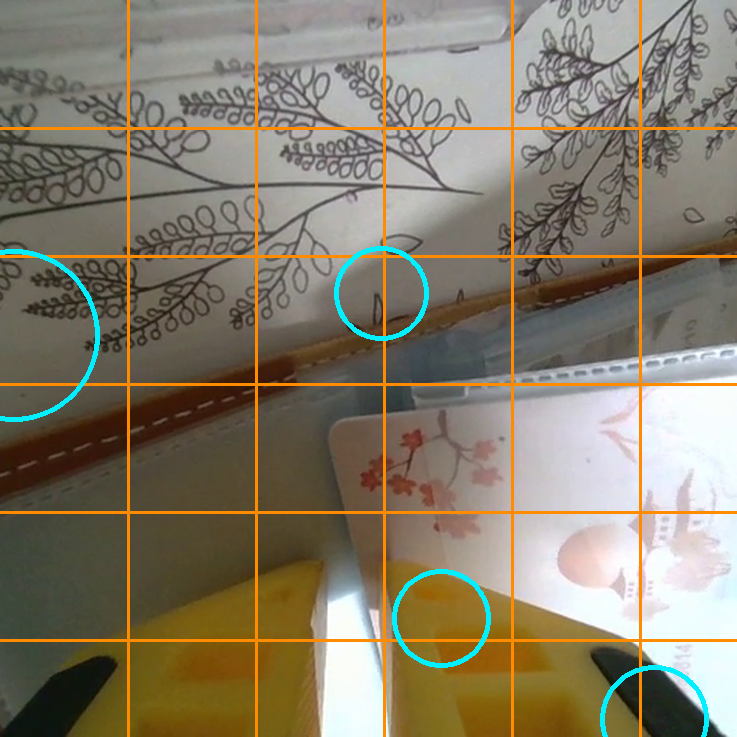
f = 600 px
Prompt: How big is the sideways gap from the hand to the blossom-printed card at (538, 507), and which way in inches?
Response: Right 1.0 inches.

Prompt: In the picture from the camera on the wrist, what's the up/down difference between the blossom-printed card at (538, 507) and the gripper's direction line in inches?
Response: Up 0.7 inches.

